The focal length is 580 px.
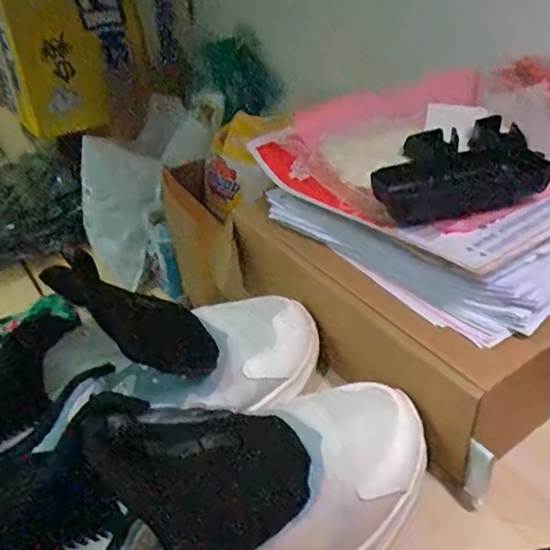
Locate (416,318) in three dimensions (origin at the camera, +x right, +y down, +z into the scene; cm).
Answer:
(8.8, 2.7, 36.1)

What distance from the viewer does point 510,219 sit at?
372 mm

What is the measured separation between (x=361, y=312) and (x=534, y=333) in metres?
0.108

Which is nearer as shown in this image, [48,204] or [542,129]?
[542,129]

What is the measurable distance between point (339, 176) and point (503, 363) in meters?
0.181

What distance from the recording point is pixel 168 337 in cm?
35.3

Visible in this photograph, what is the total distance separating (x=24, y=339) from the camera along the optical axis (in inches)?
14.11

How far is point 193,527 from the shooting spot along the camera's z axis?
0.257 metres

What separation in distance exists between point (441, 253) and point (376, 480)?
13.8 centimetres

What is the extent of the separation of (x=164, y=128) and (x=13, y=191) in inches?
12.37

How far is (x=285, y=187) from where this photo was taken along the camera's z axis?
0.440 meters

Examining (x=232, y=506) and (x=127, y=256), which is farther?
(x=127, y=256)

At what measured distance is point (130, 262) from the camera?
103.4cm

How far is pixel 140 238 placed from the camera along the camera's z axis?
100.7cm

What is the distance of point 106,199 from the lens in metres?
0.984

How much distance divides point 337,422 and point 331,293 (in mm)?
102

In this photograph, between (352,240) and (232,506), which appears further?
(352,240)

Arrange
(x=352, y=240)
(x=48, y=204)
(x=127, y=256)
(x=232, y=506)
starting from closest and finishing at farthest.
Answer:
(x=232, y=506)
(x=352, y=240)
(x=127, y=256)
(x=48, y=204)

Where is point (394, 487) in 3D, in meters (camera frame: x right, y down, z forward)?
(0.066, 0.117, 0.323)

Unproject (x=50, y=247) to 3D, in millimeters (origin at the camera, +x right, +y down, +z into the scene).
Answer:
(-490, -60, 1279)

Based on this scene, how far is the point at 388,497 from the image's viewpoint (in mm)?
319

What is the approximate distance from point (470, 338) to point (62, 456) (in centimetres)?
23.3

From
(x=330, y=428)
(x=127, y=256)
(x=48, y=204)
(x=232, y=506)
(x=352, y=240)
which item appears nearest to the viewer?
(x=232, y=506)
